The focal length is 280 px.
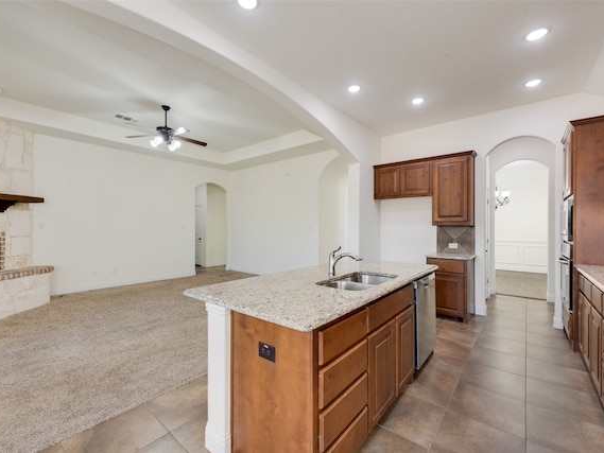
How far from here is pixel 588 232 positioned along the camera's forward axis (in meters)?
2.68

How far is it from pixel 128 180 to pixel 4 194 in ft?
6.58

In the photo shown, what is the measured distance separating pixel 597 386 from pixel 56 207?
7555mm

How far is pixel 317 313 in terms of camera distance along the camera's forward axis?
4.36 feet

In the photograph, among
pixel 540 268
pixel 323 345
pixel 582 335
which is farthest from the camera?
pixel 540 268

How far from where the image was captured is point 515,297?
4.94 metres

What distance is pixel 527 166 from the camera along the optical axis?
287 inches

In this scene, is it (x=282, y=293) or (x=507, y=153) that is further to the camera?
(x=507, y=153)

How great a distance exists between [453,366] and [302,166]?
4.88m

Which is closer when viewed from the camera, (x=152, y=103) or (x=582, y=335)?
(x=582, y=335)

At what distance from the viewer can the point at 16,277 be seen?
13.8 ft

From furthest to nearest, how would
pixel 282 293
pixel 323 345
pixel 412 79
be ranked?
pixel 412 79, pixel 282 293, pixel 323 345

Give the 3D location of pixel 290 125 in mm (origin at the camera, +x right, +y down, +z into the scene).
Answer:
(-207, -1830, 5120)

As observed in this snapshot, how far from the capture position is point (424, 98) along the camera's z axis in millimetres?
3636

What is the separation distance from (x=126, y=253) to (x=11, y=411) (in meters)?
4.49

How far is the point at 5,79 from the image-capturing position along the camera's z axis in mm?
3693

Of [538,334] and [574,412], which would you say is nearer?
[574,412]

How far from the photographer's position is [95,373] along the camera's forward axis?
2518 millimetres

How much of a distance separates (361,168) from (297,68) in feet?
6.67

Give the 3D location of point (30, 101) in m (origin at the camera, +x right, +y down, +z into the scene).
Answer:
(-4.11, -1.90, 4.38)

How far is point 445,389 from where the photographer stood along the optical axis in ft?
7.40

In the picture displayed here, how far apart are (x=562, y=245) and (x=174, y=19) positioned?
4.76 metres

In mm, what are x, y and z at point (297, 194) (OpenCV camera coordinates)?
(-92, -737, 6524)
